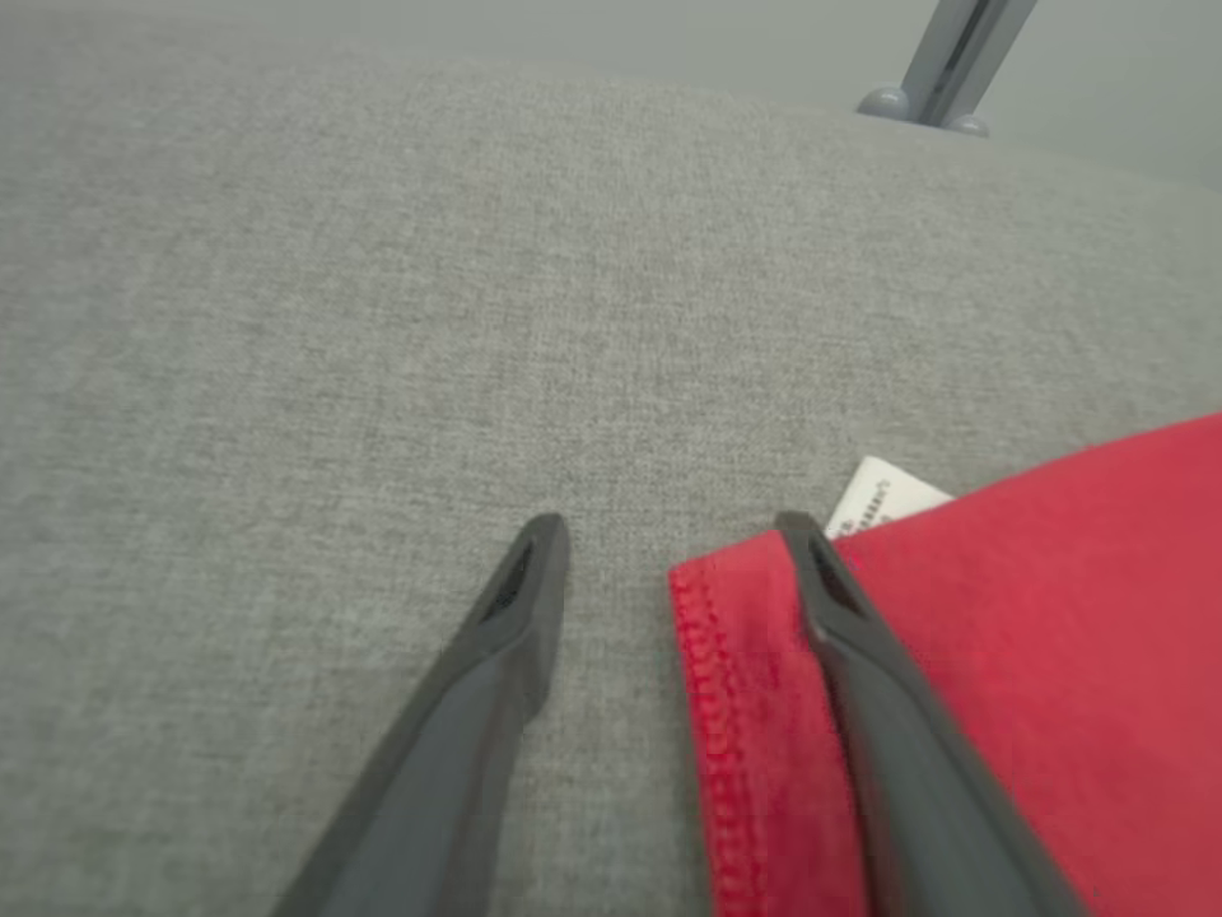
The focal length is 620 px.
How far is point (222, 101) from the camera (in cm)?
14.9
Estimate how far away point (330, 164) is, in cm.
14.0
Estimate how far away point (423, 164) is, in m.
0.147
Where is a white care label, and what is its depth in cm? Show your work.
Location: (884, 498)
Edges: (870, 456), (890, 521)
Size in pixels = √((890 - 870)² + (521 - 456)²) = 68 px
Real size ≈ 1.4 cm
Distance from the camera = focal length × real size / size in pixels = 620 × 1.4 / 68 = 12.8 cm
